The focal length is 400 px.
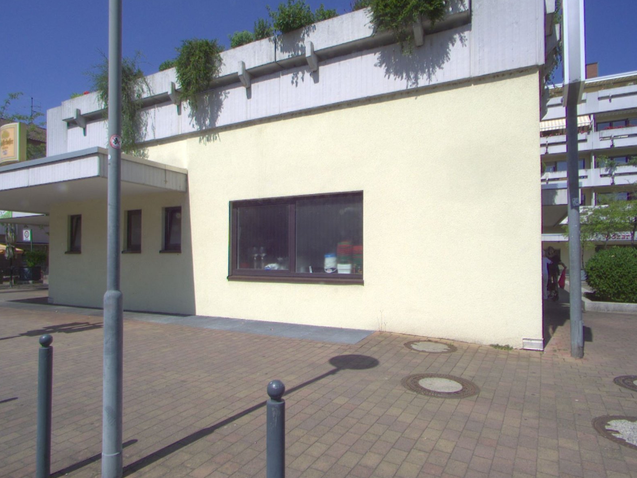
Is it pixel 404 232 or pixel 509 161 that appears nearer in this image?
pixel 509 161

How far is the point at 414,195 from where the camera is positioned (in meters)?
6.53

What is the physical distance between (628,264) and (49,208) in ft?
53.0

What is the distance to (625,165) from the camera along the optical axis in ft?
98.5

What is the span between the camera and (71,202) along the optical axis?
1072 centimetres

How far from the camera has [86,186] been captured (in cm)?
825

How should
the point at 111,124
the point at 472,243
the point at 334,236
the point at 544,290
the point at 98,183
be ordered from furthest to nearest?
the point at 98,183
the point at 334,236
the point at 472,243
the point at 544,290
the point at 111,124

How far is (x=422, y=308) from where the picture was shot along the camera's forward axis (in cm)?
638

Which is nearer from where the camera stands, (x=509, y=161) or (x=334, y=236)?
(x=509, y=161)

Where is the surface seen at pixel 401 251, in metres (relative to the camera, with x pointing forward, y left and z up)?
(6.61, -1.37, -0.19)

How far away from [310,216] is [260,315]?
2123 mm

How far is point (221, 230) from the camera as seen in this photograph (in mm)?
8312

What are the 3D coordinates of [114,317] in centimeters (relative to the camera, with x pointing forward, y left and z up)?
(819, 427, -158)

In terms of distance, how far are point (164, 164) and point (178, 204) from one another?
1.01 m

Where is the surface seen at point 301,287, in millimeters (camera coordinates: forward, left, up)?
(7419, 329, -867)

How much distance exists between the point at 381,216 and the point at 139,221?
20.0 ft

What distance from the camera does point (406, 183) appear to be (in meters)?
6.59

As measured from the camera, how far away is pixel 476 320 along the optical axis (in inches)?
239

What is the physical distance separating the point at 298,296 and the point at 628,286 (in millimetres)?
8408

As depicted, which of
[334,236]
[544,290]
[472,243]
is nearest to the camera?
[544,290]

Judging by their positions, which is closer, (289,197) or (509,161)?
(509,161)

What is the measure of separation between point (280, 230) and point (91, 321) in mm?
5324

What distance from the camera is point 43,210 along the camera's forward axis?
12.5 meters
